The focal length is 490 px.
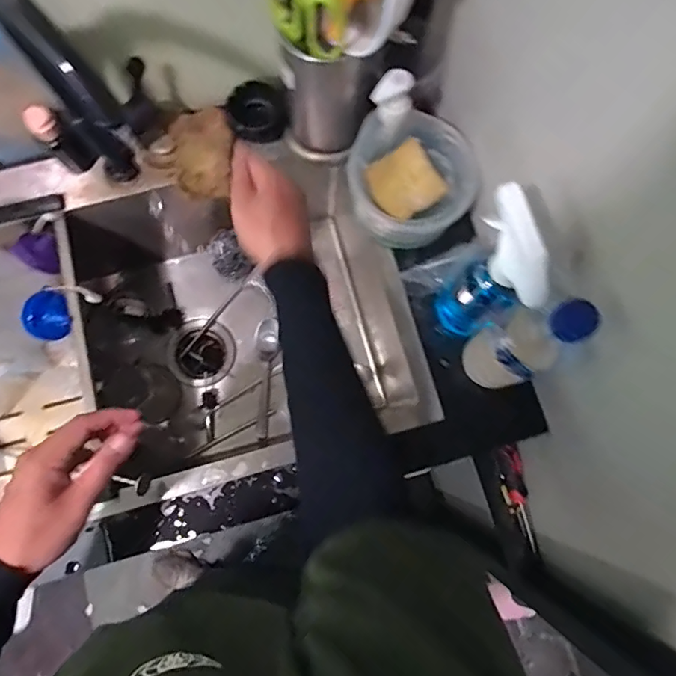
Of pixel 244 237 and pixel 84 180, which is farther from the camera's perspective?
pixel 84 180

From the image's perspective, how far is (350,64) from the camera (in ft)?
1.688

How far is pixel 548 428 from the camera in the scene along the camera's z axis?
0.570 m

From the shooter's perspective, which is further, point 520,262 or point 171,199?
point 171,199

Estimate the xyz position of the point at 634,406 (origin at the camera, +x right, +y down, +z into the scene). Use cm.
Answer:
(29.0, 6.7, 47.9)

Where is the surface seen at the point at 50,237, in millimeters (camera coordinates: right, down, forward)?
(-367, -128, 624)

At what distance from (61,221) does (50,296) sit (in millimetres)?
98

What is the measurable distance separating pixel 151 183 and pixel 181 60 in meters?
0.148

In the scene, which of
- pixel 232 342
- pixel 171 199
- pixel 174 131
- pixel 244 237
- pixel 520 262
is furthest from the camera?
pixel 232 342

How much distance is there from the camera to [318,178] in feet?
2.560

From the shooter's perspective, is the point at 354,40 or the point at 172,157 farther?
the point at 172,157

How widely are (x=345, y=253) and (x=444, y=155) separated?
27.3 cm

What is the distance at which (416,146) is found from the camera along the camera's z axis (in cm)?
55.9

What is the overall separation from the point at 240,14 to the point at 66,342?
17.95 inches

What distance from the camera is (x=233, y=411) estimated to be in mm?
772

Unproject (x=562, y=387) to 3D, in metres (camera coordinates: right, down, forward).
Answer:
(0.250, 0.055, 0.543)

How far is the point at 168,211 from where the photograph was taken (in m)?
0.728

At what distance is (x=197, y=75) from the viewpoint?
0.598 metres

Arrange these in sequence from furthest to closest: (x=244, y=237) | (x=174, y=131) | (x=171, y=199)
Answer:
1. (x=171, y=199)
2. (x=174, y=131)
3. (x=244, y=237)

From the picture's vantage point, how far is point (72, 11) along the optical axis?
46.8cm

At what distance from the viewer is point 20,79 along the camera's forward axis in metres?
0.510

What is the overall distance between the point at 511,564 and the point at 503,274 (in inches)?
22.19

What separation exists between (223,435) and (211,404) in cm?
5.2
